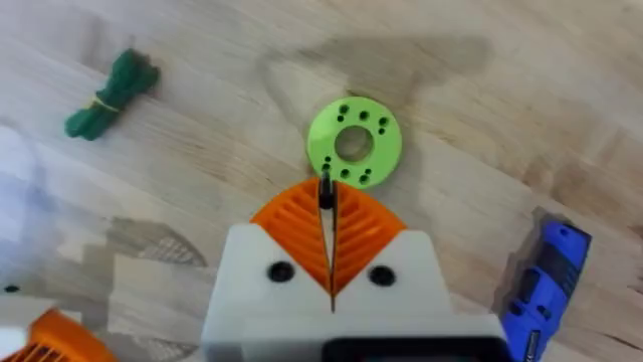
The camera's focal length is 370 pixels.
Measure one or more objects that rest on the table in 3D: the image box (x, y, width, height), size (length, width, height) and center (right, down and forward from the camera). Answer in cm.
- green cord bundle: [65, 49, 95, 92], [9.7, 2.9, 2.9], [-19.0, -7.4, 33.7] cm
- lime green plastic ring: [307, 97, 95, 92], [8.5, 8.0, 2.0], [3.2, -3.8, 34.9] cm

